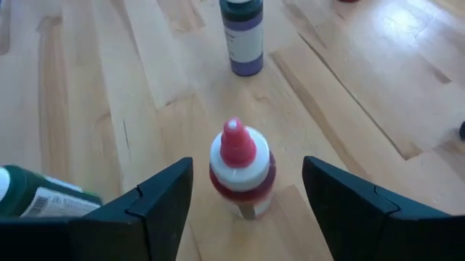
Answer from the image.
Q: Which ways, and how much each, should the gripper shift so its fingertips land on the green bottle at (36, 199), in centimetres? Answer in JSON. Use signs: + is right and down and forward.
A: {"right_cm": -12.7, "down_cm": 3.2, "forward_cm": 1.9}
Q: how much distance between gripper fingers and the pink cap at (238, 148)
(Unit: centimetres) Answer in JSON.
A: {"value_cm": 2.4}
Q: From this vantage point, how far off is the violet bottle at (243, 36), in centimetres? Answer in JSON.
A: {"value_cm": 20.0}
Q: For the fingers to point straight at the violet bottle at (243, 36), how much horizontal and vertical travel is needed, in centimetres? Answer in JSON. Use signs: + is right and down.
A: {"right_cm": 0.0, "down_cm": -6.0}
